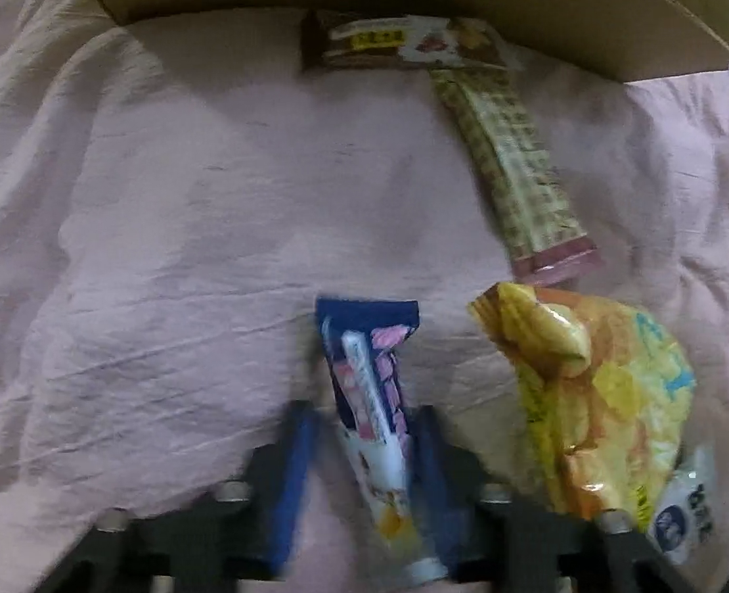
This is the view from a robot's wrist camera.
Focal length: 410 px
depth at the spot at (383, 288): 110 millimeters
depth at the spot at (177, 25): 106 millimeters
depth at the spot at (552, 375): 76 millimeters
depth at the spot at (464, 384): 111 millimeters
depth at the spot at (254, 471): 80 millimeters
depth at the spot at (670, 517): 101 millimeters
